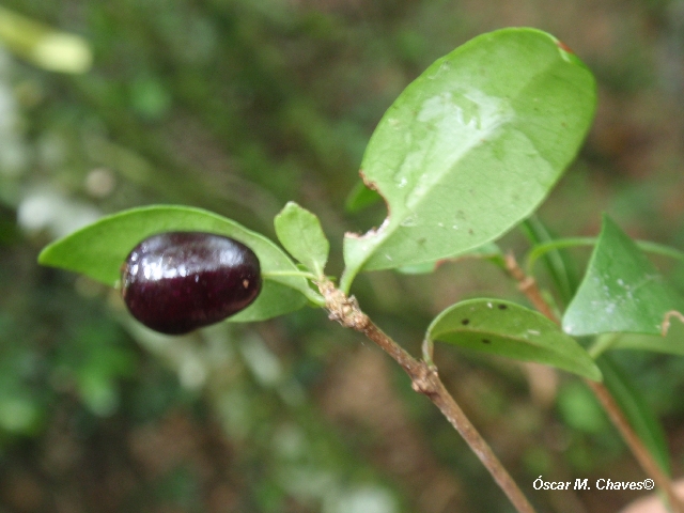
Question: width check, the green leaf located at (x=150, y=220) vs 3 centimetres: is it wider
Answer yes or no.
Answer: No

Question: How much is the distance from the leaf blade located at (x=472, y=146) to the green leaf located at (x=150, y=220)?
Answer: Around 3.1 centimetres, point to point.

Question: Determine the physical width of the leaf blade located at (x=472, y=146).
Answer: Looks like 1.6 centimetres.

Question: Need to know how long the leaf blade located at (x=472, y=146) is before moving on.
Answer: I'd put the leaf blade located at (x=472, y=146) at 2.8 centimetres.

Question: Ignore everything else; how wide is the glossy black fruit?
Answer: About 0.9 centimetres, judging by the image.

